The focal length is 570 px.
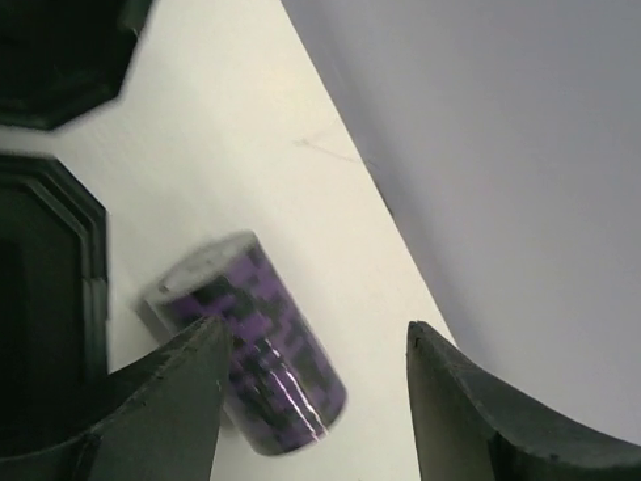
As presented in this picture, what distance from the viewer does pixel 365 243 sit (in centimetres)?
26.0

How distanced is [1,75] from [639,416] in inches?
11.80

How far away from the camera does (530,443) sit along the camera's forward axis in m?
0.066

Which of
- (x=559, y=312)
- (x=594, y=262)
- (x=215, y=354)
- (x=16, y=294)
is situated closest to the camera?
(x=16, y=294)

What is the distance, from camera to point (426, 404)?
0.108 metres

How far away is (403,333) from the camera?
0.273 m

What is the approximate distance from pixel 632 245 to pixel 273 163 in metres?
0.148

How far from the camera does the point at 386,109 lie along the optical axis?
0.261 meters

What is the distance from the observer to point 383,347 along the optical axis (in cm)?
26.2

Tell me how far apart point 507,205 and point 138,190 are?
0.507ft

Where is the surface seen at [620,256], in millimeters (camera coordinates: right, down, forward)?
(124, 7, 229)

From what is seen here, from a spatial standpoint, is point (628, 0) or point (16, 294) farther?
point (628, 0)

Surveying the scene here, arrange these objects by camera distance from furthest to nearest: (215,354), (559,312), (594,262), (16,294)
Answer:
(559,312) > (594,262) > (215,354) > (16,294)

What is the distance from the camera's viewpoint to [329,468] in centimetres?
23.1

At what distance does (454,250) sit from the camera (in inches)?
11.14

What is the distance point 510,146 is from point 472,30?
4.8 cm

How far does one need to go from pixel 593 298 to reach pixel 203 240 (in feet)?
0.566

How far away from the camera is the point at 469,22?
0.212 meters

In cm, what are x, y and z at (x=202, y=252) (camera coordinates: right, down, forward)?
(-3.9, 0.4, 19.2)

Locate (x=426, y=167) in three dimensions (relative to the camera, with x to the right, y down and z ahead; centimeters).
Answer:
(4.9, -3.4, 26.4)

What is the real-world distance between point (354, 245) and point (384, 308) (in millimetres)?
35

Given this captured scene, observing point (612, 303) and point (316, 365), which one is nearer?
point (316, 365)

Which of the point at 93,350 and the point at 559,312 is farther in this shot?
the point at 559,312
